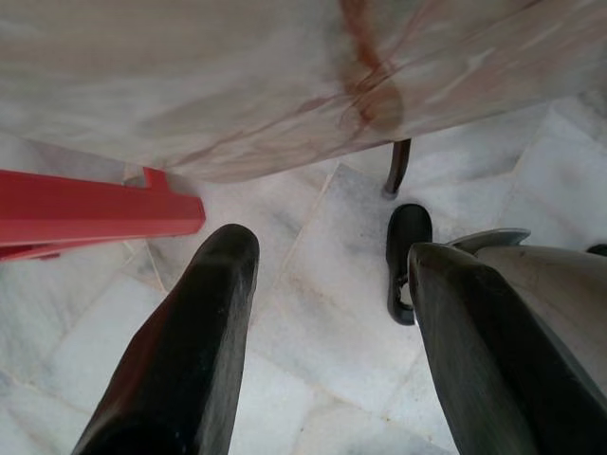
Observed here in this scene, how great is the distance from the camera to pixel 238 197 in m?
0.666

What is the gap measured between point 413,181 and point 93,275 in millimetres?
598

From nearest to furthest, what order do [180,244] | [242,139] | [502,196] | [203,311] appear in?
[203,311] → [242,139] → [502,196] → [180,244]

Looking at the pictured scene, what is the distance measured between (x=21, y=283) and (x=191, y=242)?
1.164ft

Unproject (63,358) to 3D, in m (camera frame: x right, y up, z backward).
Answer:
(-0.467, -0.257, -0.734)

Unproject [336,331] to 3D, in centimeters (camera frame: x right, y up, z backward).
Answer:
(5.2, -18.2, -66.1)

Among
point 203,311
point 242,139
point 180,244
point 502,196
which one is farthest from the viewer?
point 180,244

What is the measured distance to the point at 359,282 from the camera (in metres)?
0.652

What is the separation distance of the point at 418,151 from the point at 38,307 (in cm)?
75.6

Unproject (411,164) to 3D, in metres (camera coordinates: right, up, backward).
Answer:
(0.171, 0.099, -0.628)

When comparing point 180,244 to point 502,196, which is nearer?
point 502,196

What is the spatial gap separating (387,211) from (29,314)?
700mm

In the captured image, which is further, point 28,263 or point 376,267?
point 28,263

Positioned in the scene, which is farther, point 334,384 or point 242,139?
point 334,384

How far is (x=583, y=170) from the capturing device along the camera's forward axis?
60.0 centimetres

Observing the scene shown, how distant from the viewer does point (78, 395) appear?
737 mm

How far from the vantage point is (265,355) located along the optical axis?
26.76 inches

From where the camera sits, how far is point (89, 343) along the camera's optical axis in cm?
72.3

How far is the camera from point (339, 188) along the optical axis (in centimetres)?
64.5

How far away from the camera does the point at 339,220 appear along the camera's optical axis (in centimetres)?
64.9

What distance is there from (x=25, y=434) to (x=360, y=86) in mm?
950

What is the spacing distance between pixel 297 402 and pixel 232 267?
67.4 cm

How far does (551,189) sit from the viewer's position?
0.608m
